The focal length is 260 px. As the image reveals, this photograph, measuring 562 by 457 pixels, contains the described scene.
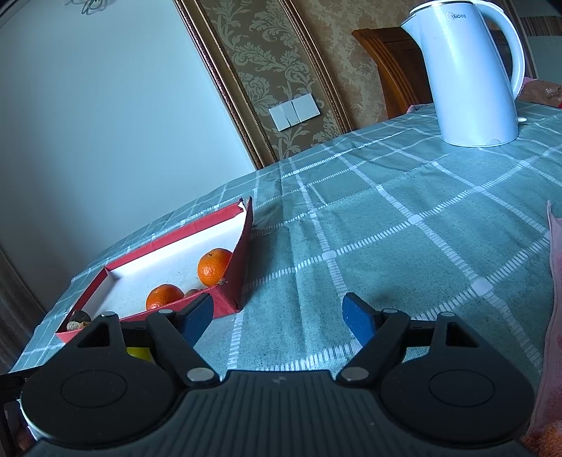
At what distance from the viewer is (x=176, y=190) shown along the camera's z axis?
0.90 m

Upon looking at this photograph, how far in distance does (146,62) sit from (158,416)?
104.1cm

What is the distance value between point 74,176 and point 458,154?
1148mm

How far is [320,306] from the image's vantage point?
0.613 ft

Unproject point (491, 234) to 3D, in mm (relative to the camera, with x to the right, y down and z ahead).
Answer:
(169, -1, 158)

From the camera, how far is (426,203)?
0.24 metres

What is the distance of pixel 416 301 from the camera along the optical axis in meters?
0.15

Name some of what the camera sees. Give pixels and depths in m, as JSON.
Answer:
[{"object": "white electric kettle", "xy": [471, 77], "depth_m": 0.238}]

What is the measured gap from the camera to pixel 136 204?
2.879ft

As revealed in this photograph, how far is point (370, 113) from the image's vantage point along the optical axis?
0.98 metres

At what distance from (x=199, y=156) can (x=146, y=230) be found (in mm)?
352

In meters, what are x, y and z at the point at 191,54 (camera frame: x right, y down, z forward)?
(-0.313, -0.648, 0.743)

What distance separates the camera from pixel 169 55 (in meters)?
0.72

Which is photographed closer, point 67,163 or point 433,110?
point 433,110

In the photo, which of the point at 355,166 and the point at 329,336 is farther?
the point at 355,166

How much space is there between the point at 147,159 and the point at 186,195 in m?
0.20

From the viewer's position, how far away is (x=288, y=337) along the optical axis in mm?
173

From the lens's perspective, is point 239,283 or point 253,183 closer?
point 239,283
